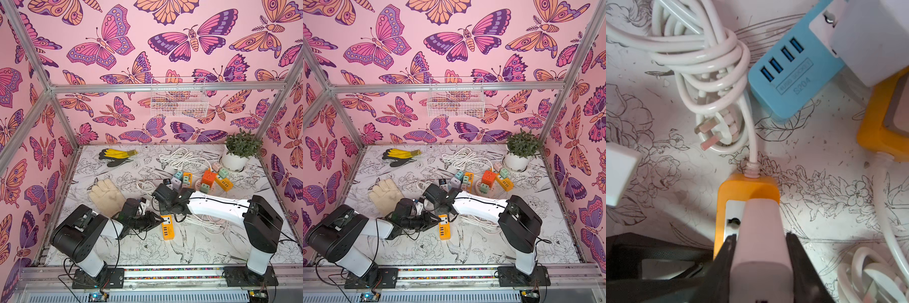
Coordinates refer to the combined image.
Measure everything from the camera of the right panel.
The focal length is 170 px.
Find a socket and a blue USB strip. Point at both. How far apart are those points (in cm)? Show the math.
Socket: at (722, 204), depth ≈ 12.8 cm
Blue USB strip: at (790, 75), depth ≈ 13.4 cm
Gap in the image plane ≈ 10.6 cm
Depth gap = 13.4 - 12.8 = 0.6 cm
Total distance = √(gap in the image plane² + depth gap²) = √(10.6² + 0.6²) = 10.6 cm
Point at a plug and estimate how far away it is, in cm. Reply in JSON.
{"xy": [762, 230], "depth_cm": 8.9}
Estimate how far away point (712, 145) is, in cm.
15.8
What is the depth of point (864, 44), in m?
0.11
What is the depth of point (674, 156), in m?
0.17
